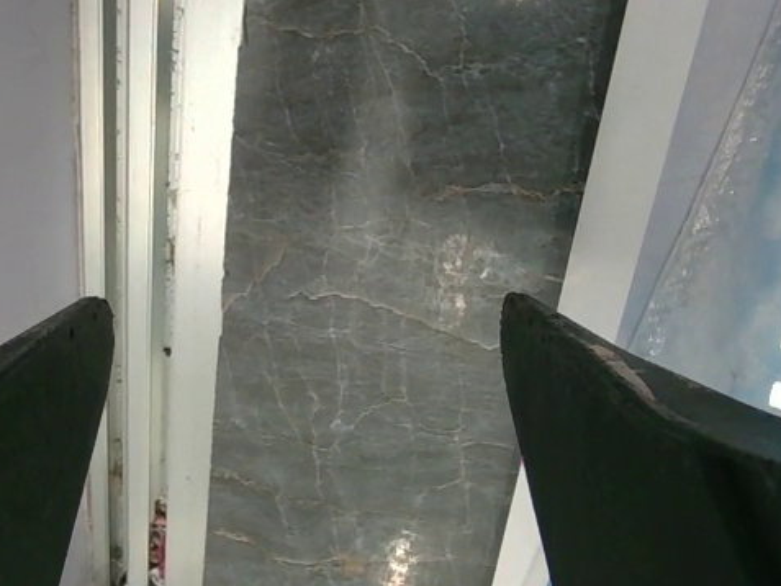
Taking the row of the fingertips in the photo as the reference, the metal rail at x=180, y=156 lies above it.
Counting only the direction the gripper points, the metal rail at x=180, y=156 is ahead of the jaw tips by 7.5 centimetres.
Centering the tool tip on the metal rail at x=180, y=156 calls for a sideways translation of 3.8 centimetres to the left.
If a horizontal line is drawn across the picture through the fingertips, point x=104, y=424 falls below it.
